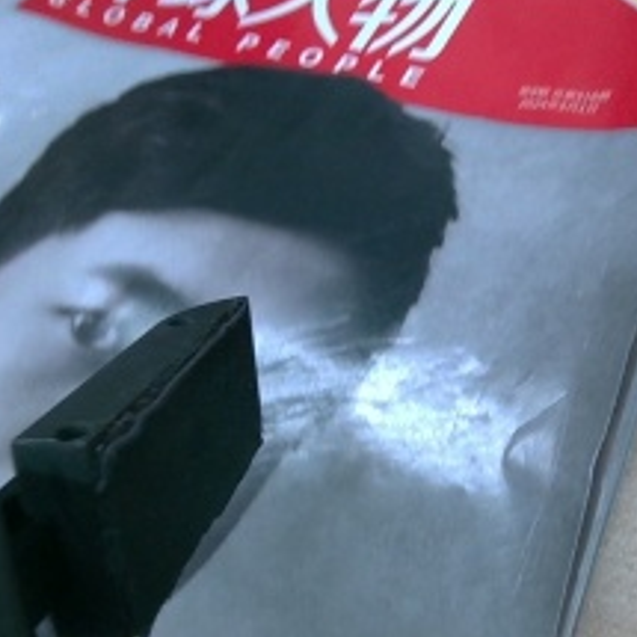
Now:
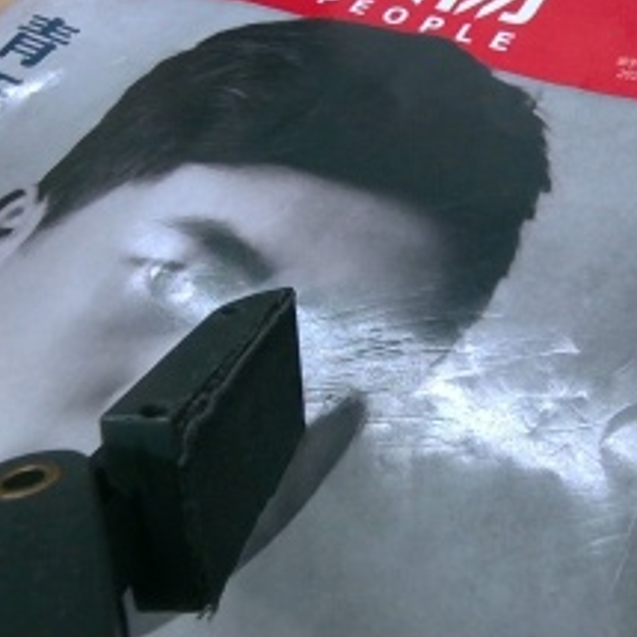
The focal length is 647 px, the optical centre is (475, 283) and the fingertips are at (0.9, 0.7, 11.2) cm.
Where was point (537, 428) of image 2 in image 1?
[446, 446]
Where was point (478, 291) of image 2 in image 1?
[390, 319]
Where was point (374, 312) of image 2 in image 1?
[292, 345]
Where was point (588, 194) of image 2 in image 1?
[492, 220]
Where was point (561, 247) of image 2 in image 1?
[467, 272]
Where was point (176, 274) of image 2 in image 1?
[99, 320]
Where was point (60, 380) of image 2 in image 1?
out of view
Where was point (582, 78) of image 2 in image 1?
[487, 109]
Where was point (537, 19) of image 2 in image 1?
[445, 54]
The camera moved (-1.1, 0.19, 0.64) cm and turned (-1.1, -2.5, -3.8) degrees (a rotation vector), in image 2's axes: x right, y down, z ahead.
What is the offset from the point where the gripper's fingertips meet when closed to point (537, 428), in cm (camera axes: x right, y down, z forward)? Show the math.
Same point in image 1: (446, 446)
Lens distortion: small
With the camera's turn undone = (446, 446) rotated by (1.1, 2.5, 3.8) degrees = (464, 431)
Disparity in x = 464 - 537 = -73 px
Pixels from centre = 464 - 475 = -11 px
Depth = (focal length · move right - pixels from centre · move ahead) / disparity = (647 · (-1.1) - (-11) · 0.64) / (-73) = (-711.7 - (-7.04)) / (-73) = -704.66 / (-73) = 9.7 cm
Right of the camera = (x - centre x) · depth / focal length = (537 - 475) · 9.7 / 647 = 0.9 cm
Down from the camera = (y - centre y) · depth / focal length = (428 - 283) · 9.7 / 647 = 2.2 cm
From the fingertips = (right, down, depth) - fingertips = (0.9, 2.2, 9.7) - (0.9, 0.7, 11.2) = (0.0, 1.5, -1.5) cm
If I closed now, would that point be between the fingertips? yes
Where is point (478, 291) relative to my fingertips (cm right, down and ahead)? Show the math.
Same point in image 1: (390, 319)
Lens distortion: small
With the camera's turn undone = (390, 319) rotated by (1.1, 2.5, 3.8) degrees = (417, 302)
Disparity in x = 417 - 478 = -61 px
Pixels from centre = 417 - 475 = -58 px
Depth = (focal length · move right - pixels from centre · move ahead) / disparity = (647 · (-1.1) - (-58) · 0.64) / (-61) = (-711.7 - (-37.12)) / (-61) = -674.58 / (-61) = 11.1 cm
Right of the camera = (x - centre x) · depth / focal length = (478 - 475) · 11.1 / 647 = 0.1 cm
Down from the camera = (y - centre y) · depth / focal length = (291 - 283) · 11.1 / 647 = 0.1 cm
From the fingertips = (right, down, depth) - fingertips = (0.1, 0.1, 11.1) - (0.9, 0.7, 11.2) = (-0.8, -0.6, -0.1) cm
If I closed now, would that point be between the fingertips? yes
